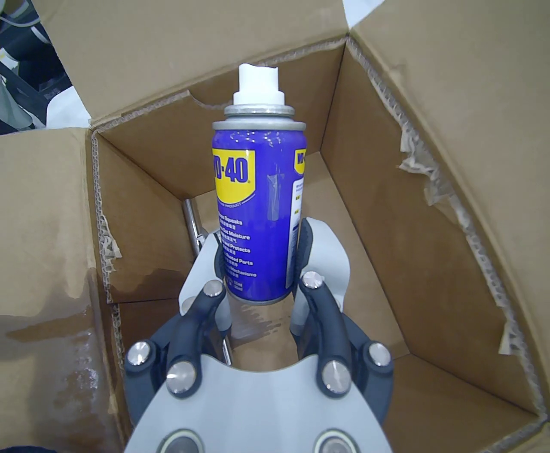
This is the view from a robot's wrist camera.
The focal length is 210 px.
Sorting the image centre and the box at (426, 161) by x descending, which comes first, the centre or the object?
the object
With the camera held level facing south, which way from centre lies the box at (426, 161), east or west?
west
